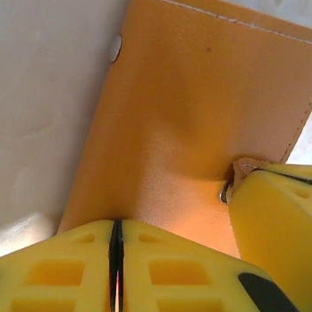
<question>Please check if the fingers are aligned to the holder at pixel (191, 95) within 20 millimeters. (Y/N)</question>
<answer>N</answer>
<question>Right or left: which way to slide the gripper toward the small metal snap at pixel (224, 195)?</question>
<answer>right</answer>
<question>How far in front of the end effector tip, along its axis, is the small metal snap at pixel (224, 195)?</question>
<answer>13 millimeters</answer>
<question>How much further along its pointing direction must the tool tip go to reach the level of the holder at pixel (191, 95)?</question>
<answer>8 millimeters</answer>
